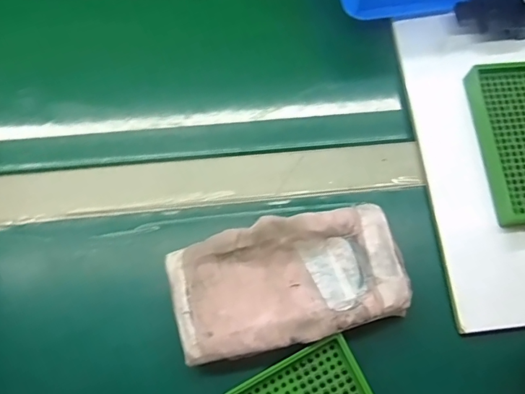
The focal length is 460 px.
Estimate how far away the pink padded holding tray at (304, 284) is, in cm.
34.2
